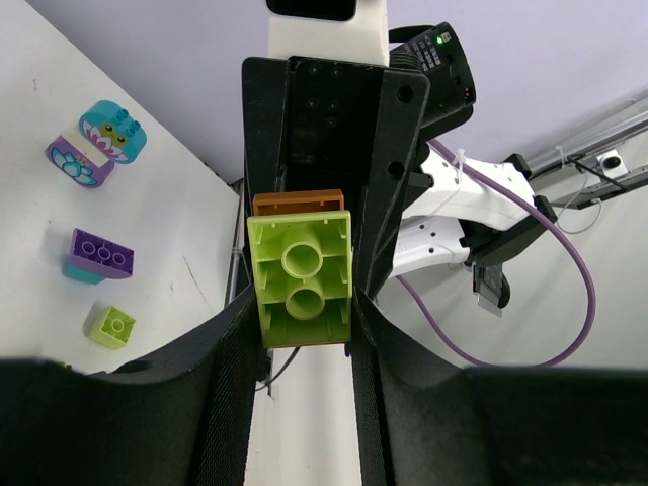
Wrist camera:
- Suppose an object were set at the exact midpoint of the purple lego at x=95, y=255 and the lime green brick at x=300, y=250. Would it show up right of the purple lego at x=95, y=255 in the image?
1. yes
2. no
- 1
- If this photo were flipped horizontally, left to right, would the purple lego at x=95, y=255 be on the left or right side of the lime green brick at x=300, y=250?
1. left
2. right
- 2
